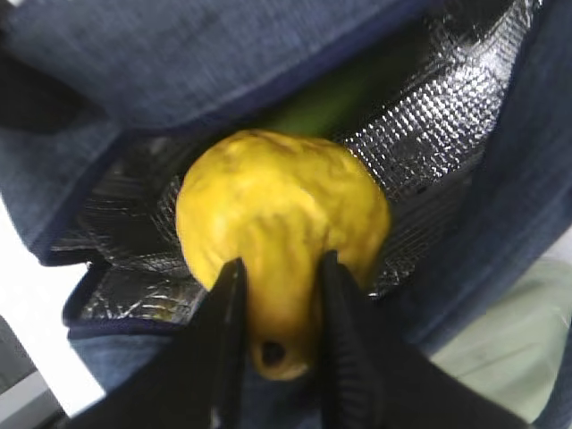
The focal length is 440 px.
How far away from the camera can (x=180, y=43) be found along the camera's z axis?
0.116 metres

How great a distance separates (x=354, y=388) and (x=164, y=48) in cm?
9.6

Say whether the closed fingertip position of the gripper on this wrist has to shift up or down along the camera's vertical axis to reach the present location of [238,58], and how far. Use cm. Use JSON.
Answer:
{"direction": "up", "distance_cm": 6.2}

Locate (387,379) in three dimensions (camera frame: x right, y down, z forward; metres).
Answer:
(0.015, 0.028, 0.068)

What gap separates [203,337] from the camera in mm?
80

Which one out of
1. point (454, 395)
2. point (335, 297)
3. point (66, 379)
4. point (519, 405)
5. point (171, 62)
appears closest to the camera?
point (454, 395)

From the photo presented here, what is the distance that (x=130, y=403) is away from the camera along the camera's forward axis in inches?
2.38

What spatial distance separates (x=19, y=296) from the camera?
0.313 m

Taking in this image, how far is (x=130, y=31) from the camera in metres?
0.116

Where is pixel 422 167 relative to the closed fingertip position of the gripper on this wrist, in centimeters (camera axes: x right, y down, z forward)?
(7.4, -4.2, 11.8)

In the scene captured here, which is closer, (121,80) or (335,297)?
(335,297)

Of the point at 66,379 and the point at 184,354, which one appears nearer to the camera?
the point at 184,354

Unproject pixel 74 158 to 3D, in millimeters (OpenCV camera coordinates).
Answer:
(-79, -15, 164)

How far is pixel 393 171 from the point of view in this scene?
0.790ft

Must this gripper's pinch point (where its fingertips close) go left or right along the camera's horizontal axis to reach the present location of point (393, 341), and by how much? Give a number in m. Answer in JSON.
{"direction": "right", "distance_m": 0.020}

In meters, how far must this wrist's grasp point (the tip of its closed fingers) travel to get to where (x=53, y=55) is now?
0.094

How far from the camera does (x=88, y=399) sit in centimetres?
29.2

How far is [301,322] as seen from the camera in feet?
0.335

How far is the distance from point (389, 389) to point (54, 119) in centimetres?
14.5

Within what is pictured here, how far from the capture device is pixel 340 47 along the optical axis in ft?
0.372

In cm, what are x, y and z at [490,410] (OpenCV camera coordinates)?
(2.7, 2.8, 5.9)

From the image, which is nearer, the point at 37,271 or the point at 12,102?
the point at 12,102

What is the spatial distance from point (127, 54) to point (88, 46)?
0.011 meters

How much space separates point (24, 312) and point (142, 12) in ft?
0.914

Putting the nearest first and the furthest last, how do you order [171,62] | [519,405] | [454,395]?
1. [454,395]
2. [171,62]
3. [519,405]

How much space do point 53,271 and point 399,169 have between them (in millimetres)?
246

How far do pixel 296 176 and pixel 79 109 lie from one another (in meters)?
0.088
